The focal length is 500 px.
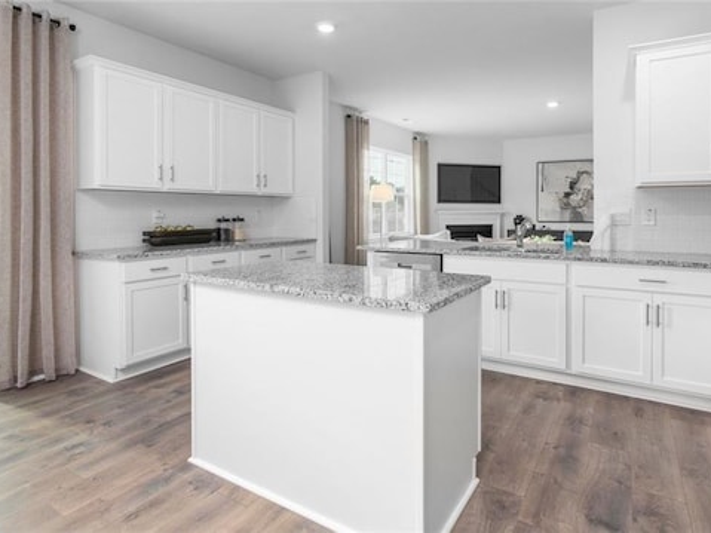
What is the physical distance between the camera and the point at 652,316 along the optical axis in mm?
2852

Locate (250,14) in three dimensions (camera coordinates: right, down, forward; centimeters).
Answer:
(-77, -186, 371)

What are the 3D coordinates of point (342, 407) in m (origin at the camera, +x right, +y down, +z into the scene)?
(-0.05, 0.50, 1.77)

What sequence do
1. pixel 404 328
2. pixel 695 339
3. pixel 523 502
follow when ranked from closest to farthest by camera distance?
pixel 404 328 < pixel 523 502 < pixel 695 339

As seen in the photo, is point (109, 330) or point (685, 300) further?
point (109, 330)

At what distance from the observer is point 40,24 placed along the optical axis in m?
3.36

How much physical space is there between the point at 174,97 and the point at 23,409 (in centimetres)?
240

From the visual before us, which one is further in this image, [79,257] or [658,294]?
[79,257]

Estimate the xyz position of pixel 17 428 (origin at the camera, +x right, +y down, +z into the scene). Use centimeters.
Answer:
(-177, 85, 268)

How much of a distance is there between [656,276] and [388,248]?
71.6 inches

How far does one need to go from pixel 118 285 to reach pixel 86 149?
3.27 feet

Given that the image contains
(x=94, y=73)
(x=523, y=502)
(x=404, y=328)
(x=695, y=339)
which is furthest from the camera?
(x=94, y=73)

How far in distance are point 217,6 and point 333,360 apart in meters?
2.98

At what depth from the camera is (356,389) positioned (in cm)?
172

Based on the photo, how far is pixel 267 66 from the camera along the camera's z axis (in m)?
4.91

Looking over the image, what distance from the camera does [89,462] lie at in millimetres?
2307

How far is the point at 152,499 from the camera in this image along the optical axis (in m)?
2.00

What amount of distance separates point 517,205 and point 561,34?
5525mm

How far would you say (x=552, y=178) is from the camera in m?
8.95

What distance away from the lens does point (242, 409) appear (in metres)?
2.07

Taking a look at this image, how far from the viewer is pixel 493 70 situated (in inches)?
198

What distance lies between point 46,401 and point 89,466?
41.1 inches

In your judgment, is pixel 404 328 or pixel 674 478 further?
pixel 674 478
